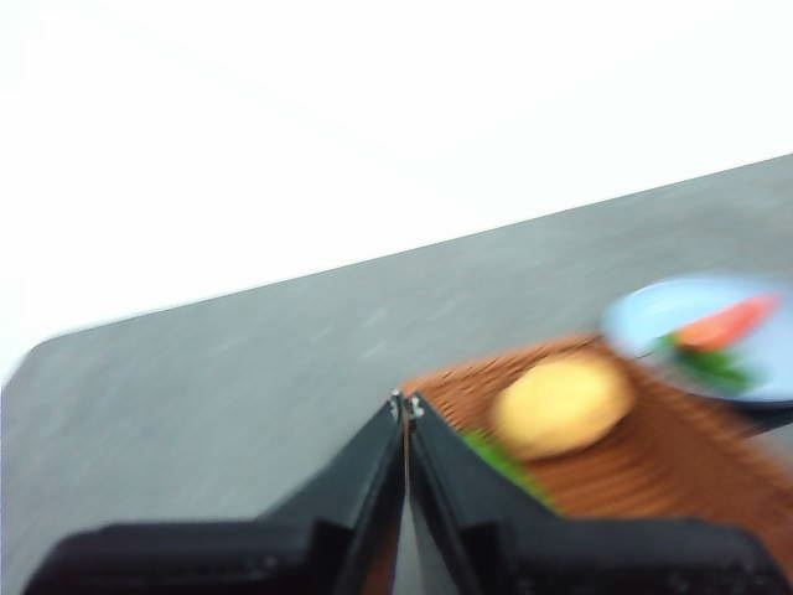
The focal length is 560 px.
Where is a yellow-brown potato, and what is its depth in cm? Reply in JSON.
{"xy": [561, 404], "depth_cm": 37.9}
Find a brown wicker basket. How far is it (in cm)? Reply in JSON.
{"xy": [644, 459], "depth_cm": 39.1}
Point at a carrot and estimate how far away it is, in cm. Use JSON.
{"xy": [724, 324], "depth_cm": 51.2}
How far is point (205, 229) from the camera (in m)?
0.72
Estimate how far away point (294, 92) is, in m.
0.68
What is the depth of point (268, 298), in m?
0.74
